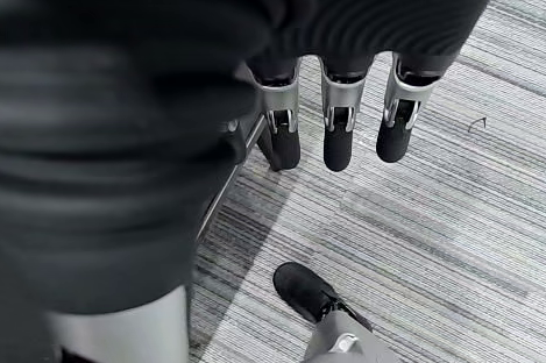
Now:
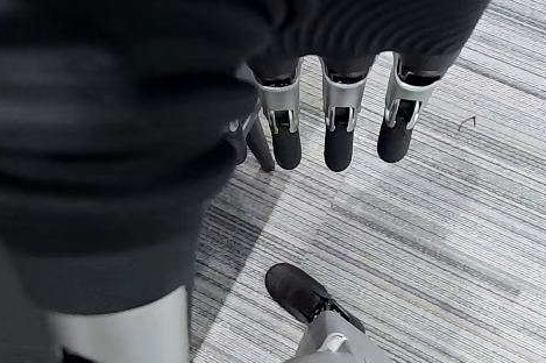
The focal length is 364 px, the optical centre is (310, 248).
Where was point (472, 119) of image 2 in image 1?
[482, 120]
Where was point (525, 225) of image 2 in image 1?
[534, 226]
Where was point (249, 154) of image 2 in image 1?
[257, 153]
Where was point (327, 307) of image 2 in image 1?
[335, 307]
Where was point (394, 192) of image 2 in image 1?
[402, 192]
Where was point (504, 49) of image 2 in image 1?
[515, 50]
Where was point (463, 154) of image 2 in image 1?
[473, 155]
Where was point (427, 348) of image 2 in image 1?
[434, 348]
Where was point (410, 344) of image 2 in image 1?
[417, 345]
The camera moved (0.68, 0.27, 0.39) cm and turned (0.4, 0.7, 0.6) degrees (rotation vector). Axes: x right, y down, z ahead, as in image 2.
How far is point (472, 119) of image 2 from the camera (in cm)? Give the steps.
Same point in image 1: (482, 120)
Lens distortion: small
Without the rotation = (482, 120) rotated by (-0.4, -0.7, -0.6) degrees = (475, 122)
Disparity in x = 475 - 472 = 3 px, too small to triangulate
Depth ≈ 60.6 cm
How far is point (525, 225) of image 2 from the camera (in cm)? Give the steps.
Same point in image 1: (534, 226)
Lens distortion: small
Without the rotation = (534, 226) rotated by (-0.4, -0.7, -0.6) degrees = (528, 226)
Disparity in x = 528 - 525 = 3 px, too small to triangulate
Depth ≈ 57.2 cm
